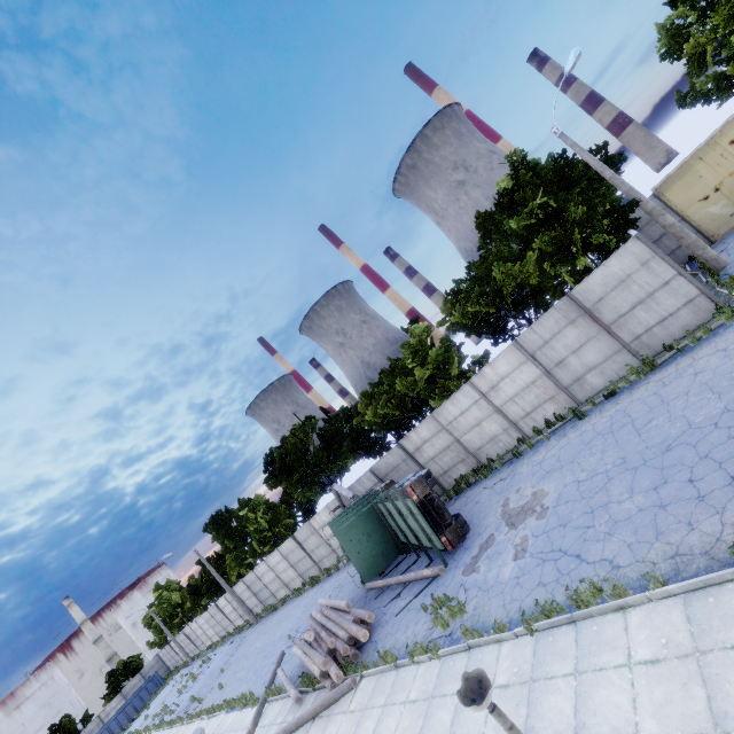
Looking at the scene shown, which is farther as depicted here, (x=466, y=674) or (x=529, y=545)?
(x=529, y=545)

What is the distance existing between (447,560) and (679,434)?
8.54 metres

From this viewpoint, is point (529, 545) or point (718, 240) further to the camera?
point (718, 240)

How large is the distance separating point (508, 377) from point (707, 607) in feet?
36.5

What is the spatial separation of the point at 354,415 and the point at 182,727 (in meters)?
24.1

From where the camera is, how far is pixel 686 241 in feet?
48.8

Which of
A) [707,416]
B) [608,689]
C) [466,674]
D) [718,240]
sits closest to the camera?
[466,674]

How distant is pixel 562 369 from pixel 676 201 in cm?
1122

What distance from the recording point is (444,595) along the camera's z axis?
448 inches

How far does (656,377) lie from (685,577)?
7902 mm

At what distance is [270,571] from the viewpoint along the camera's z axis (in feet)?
106

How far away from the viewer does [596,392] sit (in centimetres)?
1468

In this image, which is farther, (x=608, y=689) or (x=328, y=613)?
(x=328, y=613)

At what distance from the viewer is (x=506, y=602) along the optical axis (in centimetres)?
922

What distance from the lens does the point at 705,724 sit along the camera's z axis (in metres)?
4.56

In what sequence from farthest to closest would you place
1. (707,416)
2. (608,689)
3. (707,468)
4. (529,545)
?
(529,545) > (707,416) > (707,468) > (608,689)

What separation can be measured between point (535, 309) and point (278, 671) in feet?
71.6

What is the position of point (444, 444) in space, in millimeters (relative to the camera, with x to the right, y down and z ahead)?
(4005, 4005, 18984)

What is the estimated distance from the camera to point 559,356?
15016mm

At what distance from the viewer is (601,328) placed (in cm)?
1395

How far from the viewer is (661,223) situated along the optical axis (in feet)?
49.5

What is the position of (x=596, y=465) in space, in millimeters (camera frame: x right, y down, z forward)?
(6794, 2897, 10844)

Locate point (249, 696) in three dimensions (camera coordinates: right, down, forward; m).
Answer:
(-6.13, 17.18, 19.12)
